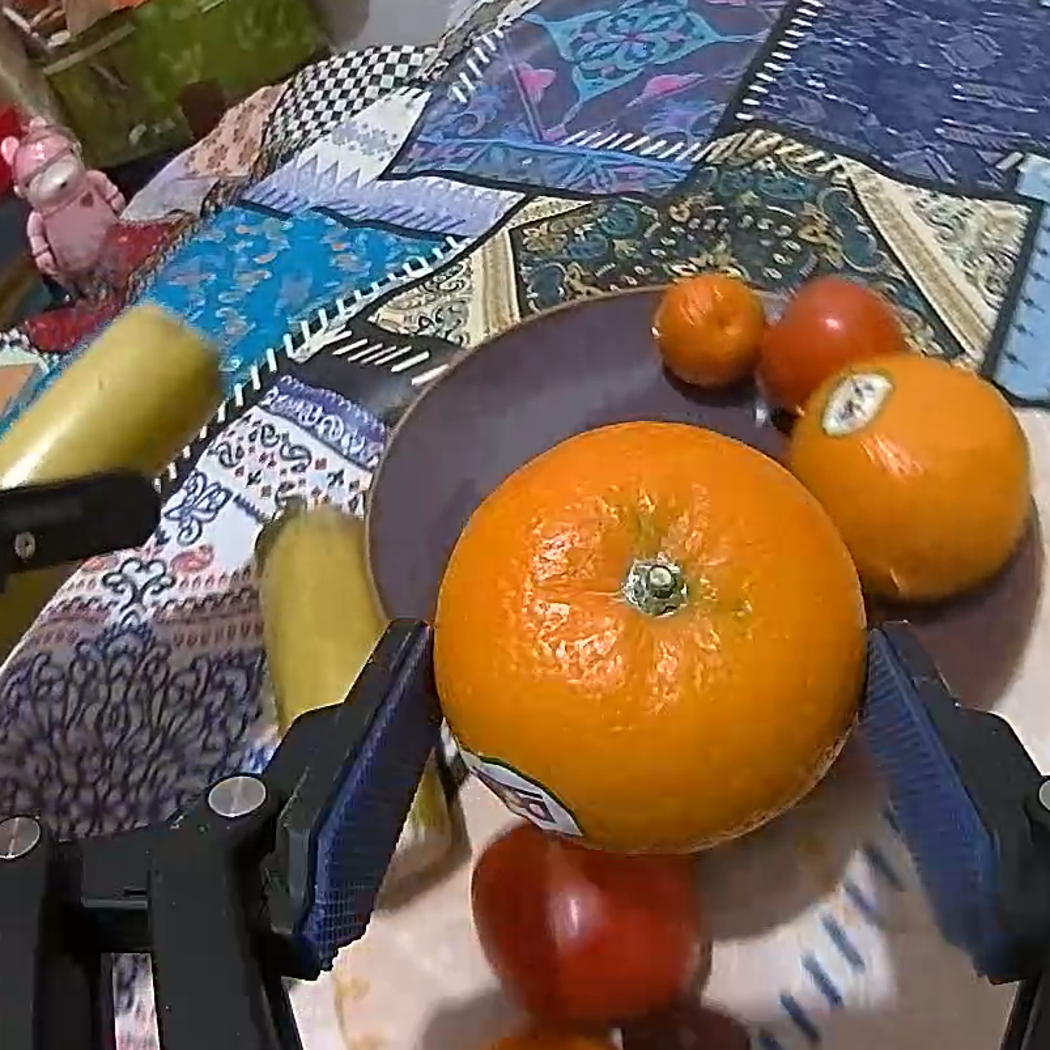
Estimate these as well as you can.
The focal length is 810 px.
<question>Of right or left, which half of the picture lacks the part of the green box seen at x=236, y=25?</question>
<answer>right</answer>
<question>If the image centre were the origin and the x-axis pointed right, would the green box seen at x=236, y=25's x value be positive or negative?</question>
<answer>negative</answer>
